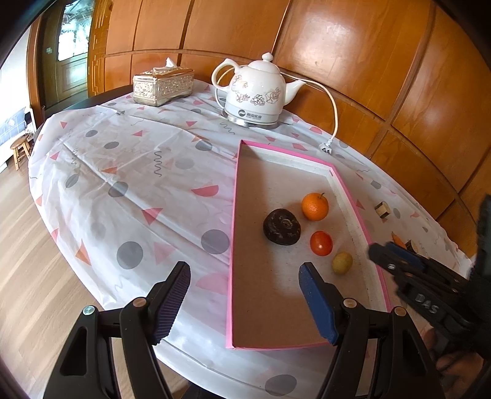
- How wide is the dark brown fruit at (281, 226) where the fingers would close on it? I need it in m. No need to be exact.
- 0.04 m.
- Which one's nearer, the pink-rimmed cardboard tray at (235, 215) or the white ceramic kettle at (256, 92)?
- The pink-rimmed cardboard tray.
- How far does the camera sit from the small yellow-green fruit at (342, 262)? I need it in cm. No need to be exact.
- 19 cm.
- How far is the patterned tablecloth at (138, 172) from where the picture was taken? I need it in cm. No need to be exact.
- 24 cm.
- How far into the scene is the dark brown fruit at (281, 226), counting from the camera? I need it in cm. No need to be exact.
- 20 cm.
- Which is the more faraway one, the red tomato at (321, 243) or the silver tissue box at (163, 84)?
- The silver tissue box.
